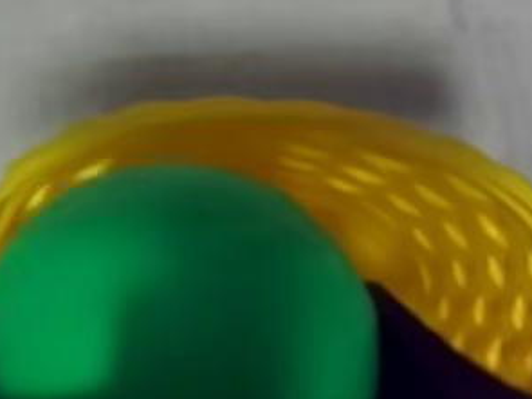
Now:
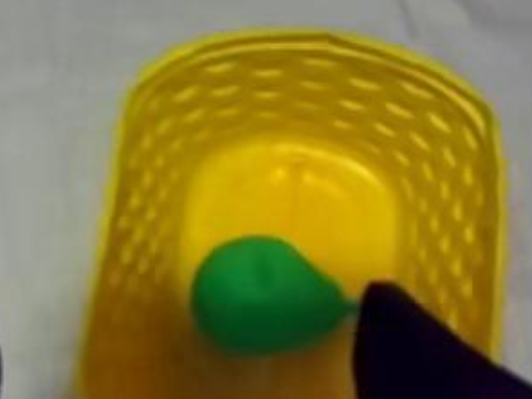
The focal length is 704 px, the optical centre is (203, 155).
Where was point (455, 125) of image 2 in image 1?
[515, 243]
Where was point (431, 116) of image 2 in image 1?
[481, 218]
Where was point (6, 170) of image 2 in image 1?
out of view
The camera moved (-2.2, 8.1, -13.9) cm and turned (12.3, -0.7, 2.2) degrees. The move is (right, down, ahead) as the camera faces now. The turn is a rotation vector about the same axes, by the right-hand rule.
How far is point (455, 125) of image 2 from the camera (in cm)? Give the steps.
In image 1: (515, 243)
Lens distortion: too large to triangulate
Estimated depth ≈ 32.9 cm
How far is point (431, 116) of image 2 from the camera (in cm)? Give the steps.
In image 1: (481, 218)
Lens distortion: too large to triangulate
Estimated depth ≈ 33.9 cm
